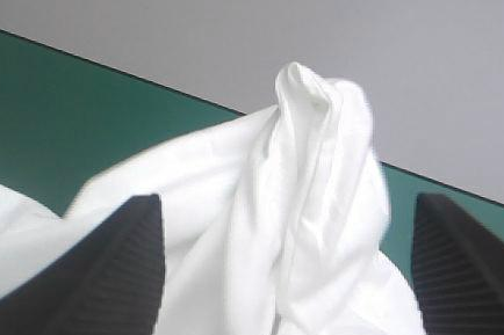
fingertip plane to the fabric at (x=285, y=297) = 4 in
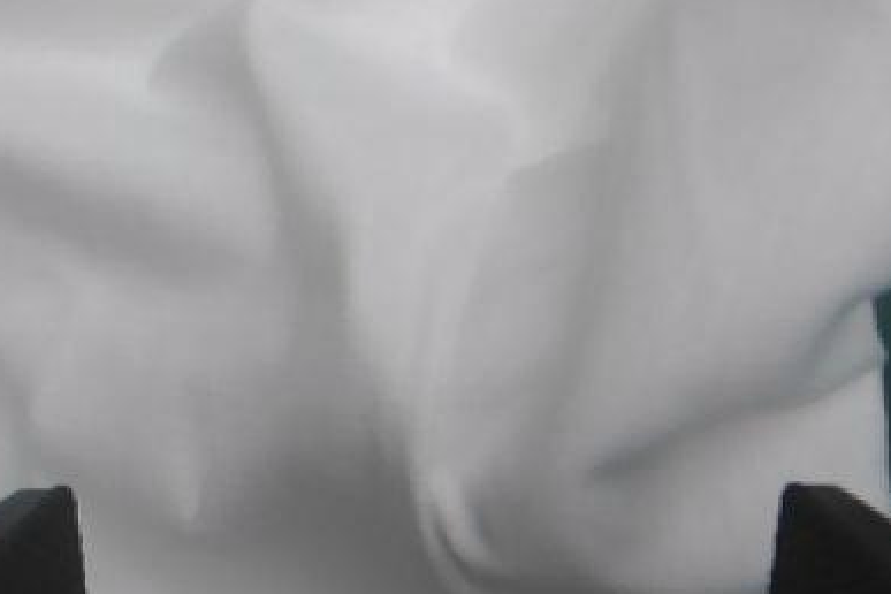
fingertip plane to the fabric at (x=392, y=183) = 4 in
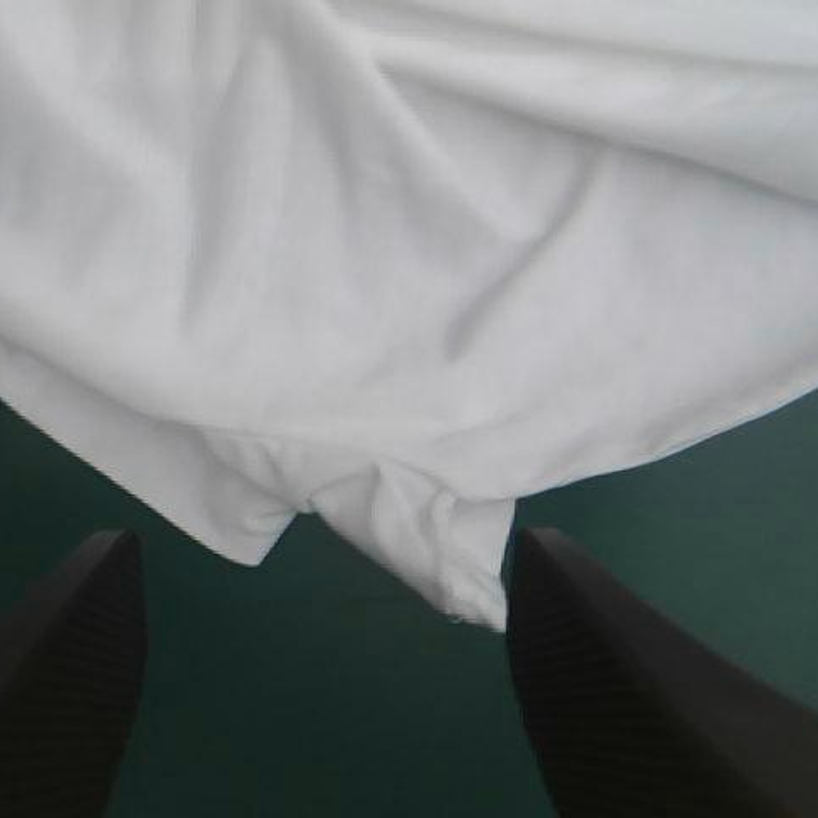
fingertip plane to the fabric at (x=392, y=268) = 7 in
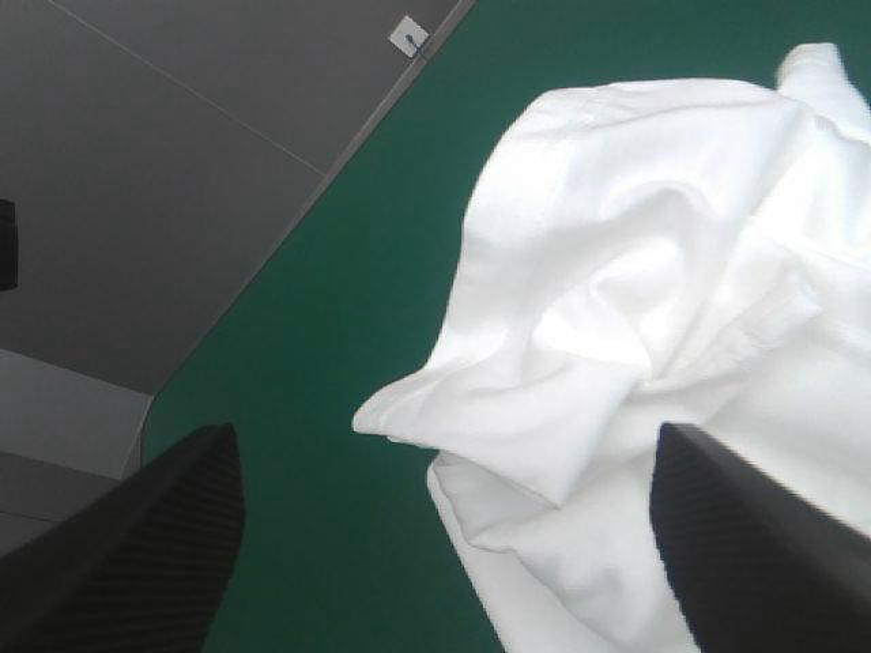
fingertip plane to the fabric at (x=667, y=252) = 4 in
